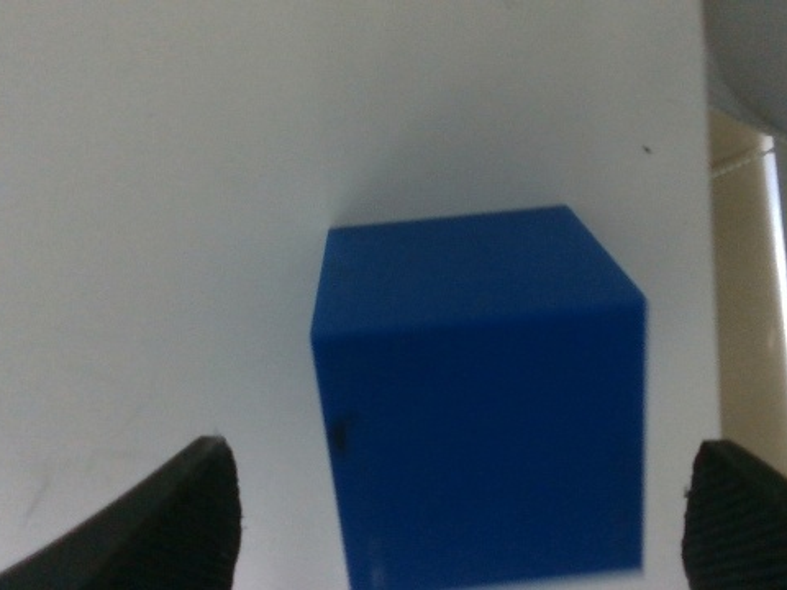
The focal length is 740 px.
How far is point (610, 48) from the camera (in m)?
0.148
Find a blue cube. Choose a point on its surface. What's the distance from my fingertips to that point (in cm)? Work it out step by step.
Where the fingertips would meet: at (459, 498), depth ~ 11.9 cm
Blue cube: at (473, 385), depth ~ 11.2 cm
Forward = object depth - fingertip depth = 11.2 - 11.9 = -0.7 cm
Right of the fingertips ~ 0.2 cm
Down from the fingertips ~ -1.9 cm
Total distance = sqrt(forward**2 + right**2 + down**2) = sqrt((-0.7)**2 + 0.2**2 + (-1.9)**2) = 2.0 cm
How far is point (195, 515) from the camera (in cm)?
10.1
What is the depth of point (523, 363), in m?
0.112
